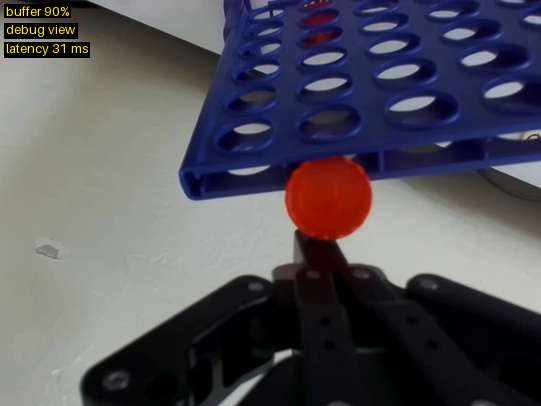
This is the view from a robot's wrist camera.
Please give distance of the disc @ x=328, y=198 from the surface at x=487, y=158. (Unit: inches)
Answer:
2.2
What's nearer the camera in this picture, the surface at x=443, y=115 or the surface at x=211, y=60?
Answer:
surface at x=443, y=115
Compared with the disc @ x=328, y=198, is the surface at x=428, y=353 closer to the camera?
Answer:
yep
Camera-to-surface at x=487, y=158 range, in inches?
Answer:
5.9
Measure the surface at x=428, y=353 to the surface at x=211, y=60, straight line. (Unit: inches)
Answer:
17.5
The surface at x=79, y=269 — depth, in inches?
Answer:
9.6
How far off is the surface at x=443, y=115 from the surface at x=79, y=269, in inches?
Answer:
8.4
